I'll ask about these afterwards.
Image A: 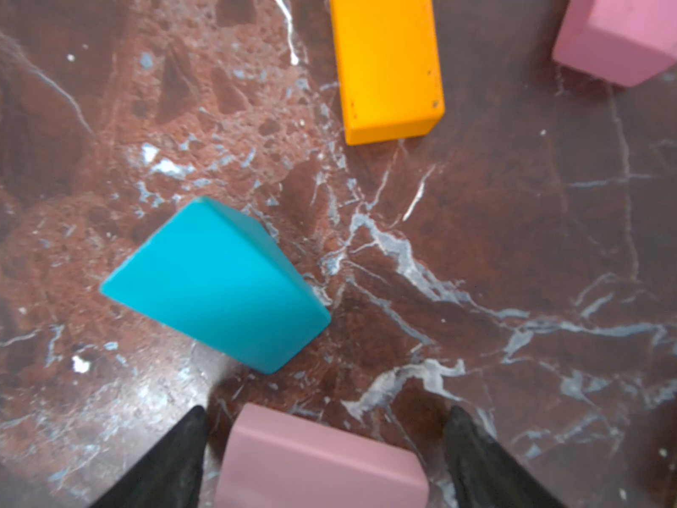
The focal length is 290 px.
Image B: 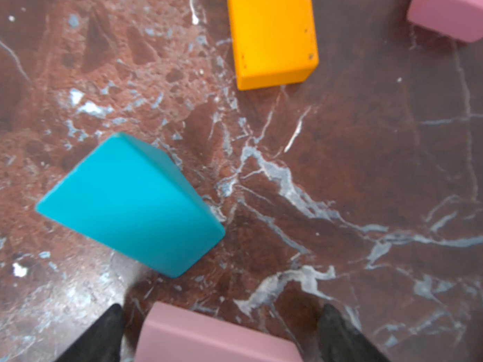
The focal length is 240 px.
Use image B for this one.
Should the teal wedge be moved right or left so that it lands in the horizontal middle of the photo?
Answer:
Right
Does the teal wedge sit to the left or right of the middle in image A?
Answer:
Left
